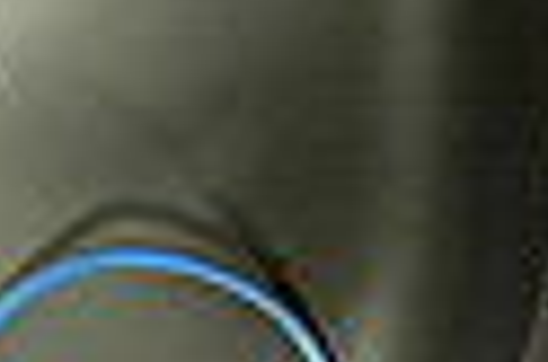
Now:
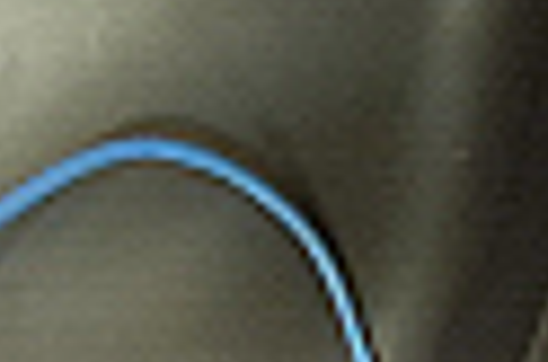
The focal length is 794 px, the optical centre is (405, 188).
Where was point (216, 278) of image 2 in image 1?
[189, 359]
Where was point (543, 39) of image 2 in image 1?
[492, 88]
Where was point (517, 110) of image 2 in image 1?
[473, 160]
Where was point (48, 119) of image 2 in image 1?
out of view
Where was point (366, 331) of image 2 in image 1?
out of view
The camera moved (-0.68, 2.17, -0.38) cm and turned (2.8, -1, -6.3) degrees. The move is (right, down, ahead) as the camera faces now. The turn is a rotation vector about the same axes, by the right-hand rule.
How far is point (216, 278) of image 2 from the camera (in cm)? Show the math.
In image 1: (189, 359)
Lens distortion: small
Corrected for the turn = (189, 359) rotated by (-2.8, 1, 6.3) degrees = (182, 375)
Disparity in y = 375 - 278 = 97 px
Pixels from centre = 375 - 188 = 187 px
Depth = (focal length * move down - pixels from centre * move ahead) / disparity = (794 * 2.17 - 187 * (-0.38)) / 97 = (1722.98 - (-71.06)) / 97 = 1794.04 / 97 = 18.5 cm
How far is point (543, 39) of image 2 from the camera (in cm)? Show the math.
In image 1: (492, 88)
Lens distortion: small
Corrected for the turn = (492, 88) rotated by (-2.8, 1, 6.3) degrees = (514, 138)
Disparity in y = 138 - 39 = 99 px
Pixels from centre = 138 - 188 = -50 px
Depth = (focal length * move down - pixels from centre * move ahead) / disparity = (794 * 2.17 - (-50) * (-0.38)) / 99 = (1722.98 - 19) / 99 = 1703.98 / 99 = 17.2 cm
